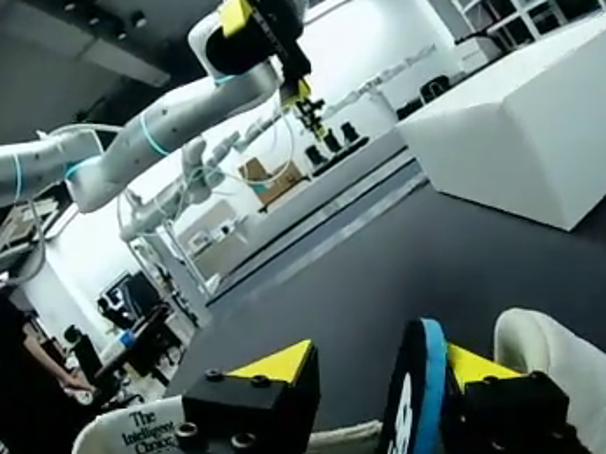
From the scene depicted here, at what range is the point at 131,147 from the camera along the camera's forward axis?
2.051 feet

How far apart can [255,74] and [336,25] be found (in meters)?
4.49

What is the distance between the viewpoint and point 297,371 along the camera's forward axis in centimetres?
10.1

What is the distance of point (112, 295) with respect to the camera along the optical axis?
4.75 meters

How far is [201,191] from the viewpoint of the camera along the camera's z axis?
1.68m

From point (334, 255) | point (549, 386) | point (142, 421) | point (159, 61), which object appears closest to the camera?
point (549, 386)

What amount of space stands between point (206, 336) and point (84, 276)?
5.43m

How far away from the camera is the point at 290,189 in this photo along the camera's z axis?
452.7cm

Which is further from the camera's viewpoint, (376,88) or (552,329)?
(376,88)

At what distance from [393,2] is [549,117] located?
499.4 cm

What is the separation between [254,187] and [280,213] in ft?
8.13

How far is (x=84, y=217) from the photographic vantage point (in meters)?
5.00

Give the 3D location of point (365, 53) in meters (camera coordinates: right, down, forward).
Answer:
(0.745, -2.252, 4.333)

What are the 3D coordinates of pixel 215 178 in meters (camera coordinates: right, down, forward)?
(-0.453, -0.239, 1.839)

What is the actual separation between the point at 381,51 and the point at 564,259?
472.2cm

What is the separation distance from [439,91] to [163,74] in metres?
3.46

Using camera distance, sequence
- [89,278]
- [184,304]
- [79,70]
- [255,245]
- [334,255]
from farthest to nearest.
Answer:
[89,278]
[79,70]
[184,304]
[255,245]
[334,255]

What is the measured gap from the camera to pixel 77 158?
2.100 feet

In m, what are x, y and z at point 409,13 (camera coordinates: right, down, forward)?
(1.315, -2.882, 4.176)

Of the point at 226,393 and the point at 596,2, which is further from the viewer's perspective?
the point at 596,2

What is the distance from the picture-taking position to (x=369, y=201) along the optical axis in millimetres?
1013

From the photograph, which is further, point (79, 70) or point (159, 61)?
point (159, 61)

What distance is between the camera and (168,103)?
59.4 cm
